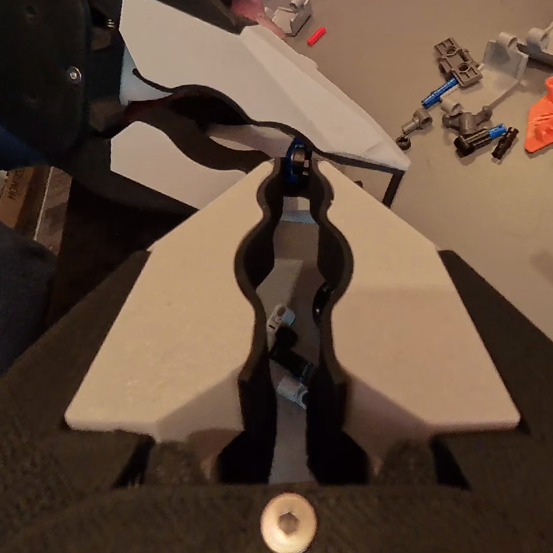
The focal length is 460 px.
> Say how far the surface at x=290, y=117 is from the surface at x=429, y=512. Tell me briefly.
The surface at x=290, y=117 and the surface at x=429, y=512 sit about 10.8 cm from each other.
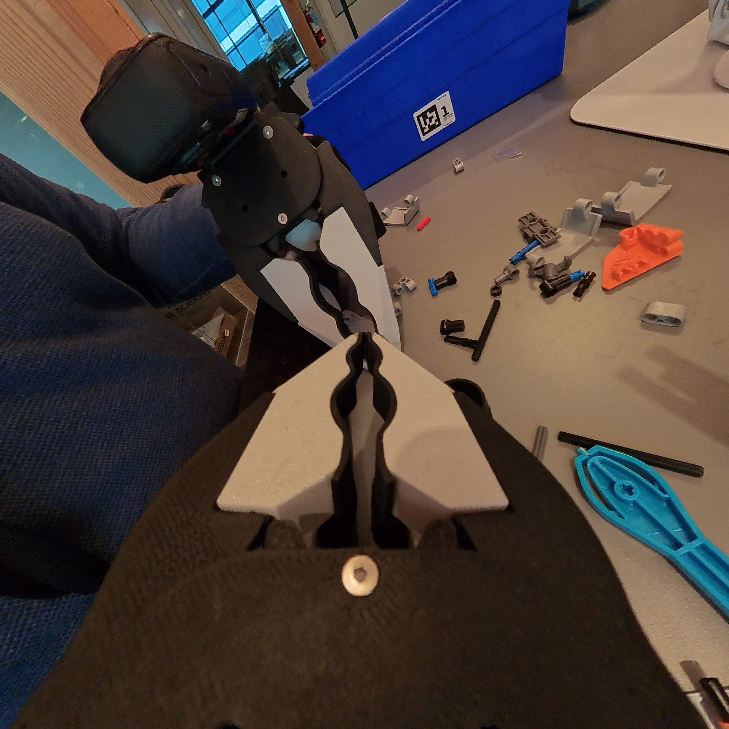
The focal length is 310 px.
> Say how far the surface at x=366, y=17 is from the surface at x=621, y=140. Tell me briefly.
The surface at x=366, y=17 and the surface at x=621, y=140 sit about 709.3 cm from each other.
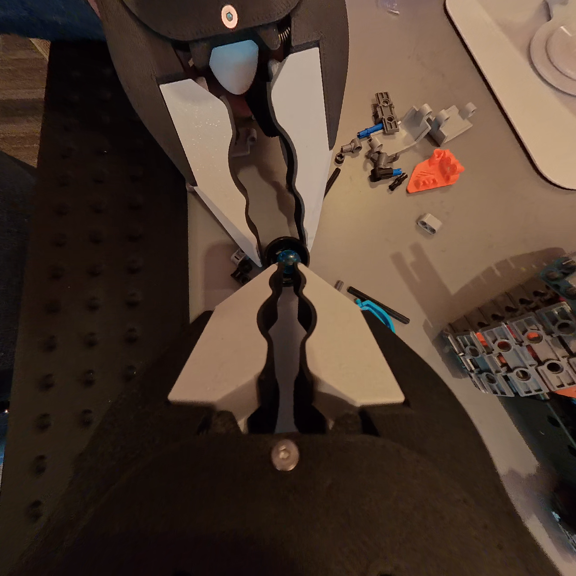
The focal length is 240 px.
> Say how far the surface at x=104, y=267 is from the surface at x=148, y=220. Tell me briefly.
The surface at x=104, y=267 and the surface at x=148, y=220 sit about 4.0 cm from each other.
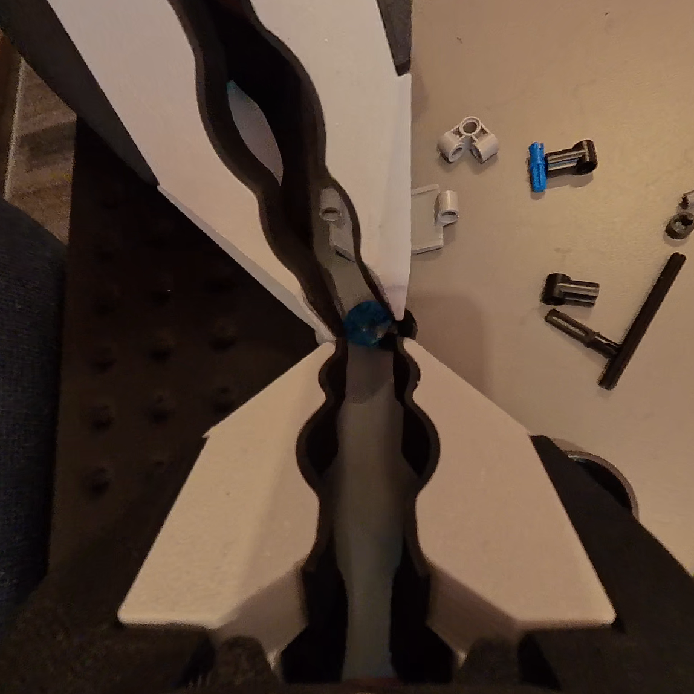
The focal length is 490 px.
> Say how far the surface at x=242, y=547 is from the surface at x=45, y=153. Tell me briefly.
The surface at x=242, y=547 and the surface at x=45, y=153 sit about 232.2 cm from each other.
